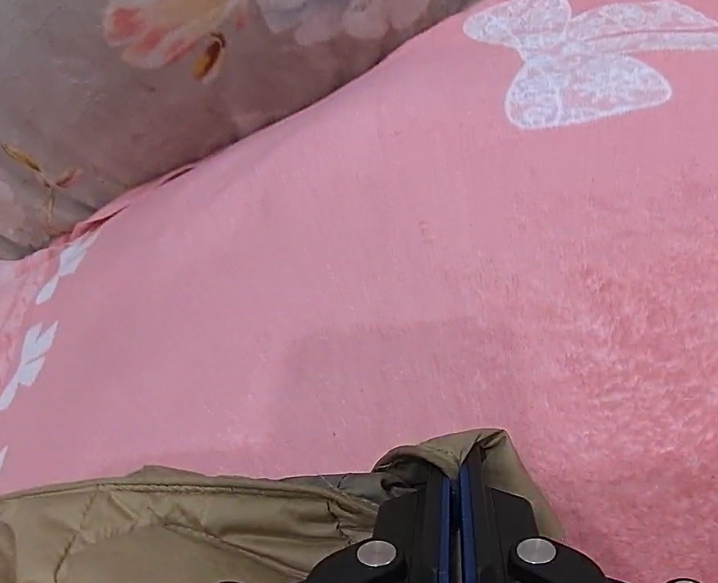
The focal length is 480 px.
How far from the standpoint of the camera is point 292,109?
20.11 inches

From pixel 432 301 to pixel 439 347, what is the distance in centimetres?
2.4

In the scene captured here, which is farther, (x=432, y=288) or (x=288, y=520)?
(x=432, y=288)

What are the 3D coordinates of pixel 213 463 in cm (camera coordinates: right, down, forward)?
(-6.5, 7.1, 19.2)

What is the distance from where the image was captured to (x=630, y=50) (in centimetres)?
27.5

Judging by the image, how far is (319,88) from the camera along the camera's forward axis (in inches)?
19.46

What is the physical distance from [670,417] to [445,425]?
0.232 ft

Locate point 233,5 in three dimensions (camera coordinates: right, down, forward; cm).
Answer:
(-13.0, -27.0, 38.9)

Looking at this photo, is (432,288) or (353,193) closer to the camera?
(432,288)

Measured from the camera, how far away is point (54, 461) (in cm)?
28.1

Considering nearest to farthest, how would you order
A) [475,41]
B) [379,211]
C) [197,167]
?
[379,211]
[475,41]
[197,167]

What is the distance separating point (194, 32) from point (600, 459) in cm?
47.6

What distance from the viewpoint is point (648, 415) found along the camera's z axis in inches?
4.54

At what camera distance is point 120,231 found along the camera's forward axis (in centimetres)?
50.0

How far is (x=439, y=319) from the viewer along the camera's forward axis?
184 mm

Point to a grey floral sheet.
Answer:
[23,74]

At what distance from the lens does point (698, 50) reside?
0.244 m

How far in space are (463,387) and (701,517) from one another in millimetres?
87
